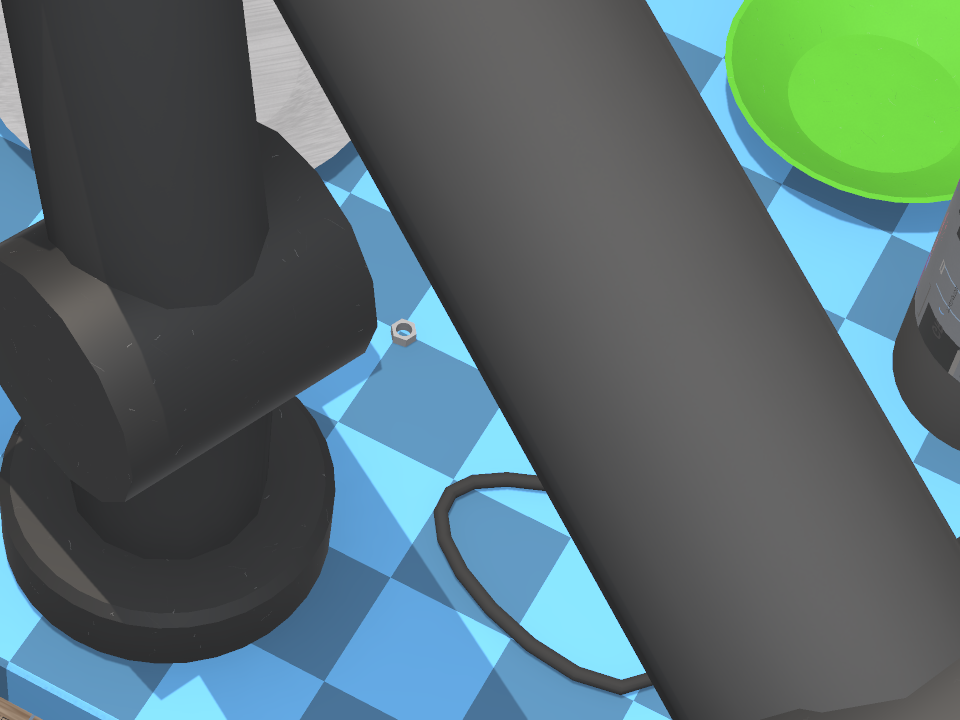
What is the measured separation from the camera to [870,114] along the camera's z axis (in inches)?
47.36

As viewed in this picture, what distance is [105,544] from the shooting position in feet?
3.278

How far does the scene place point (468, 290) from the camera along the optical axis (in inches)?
23.30

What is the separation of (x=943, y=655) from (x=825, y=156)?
2.101ft

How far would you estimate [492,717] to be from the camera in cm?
101.4

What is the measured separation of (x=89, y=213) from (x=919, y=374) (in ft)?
1.292

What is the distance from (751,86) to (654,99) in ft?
2.002

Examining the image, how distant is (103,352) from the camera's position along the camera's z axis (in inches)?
34.16

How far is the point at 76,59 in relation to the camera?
0.805 metres

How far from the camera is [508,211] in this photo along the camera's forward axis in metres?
0.580

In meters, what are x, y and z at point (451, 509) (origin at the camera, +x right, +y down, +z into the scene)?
(-0.011, 0.059, 1.065)

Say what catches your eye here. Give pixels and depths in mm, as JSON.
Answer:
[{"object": "nut", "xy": [403, 326], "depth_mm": 1111}]

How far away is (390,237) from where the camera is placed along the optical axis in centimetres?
114.0

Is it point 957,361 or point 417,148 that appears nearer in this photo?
point 417,148

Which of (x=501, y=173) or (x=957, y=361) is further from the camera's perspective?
(x=957, y=361)

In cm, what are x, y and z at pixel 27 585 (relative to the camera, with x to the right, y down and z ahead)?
(-17.0, 8.5, 100.9)

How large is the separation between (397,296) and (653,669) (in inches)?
21.46

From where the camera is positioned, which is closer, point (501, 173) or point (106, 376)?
point (501, 173)
